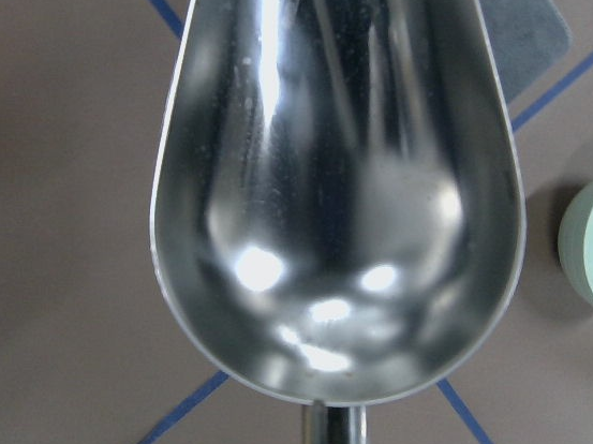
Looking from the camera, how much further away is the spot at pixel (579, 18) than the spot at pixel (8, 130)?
12.5 cm
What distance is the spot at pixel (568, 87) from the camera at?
45.4 cm
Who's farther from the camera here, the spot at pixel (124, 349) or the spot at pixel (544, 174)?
the spot at pixel (544, 174)
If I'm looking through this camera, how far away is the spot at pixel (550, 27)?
43.1 cm
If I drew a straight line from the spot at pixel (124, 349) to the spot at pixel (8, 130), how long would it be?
17.1 cm
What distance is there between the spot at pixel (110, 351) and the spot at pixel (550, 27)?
44.7 cm
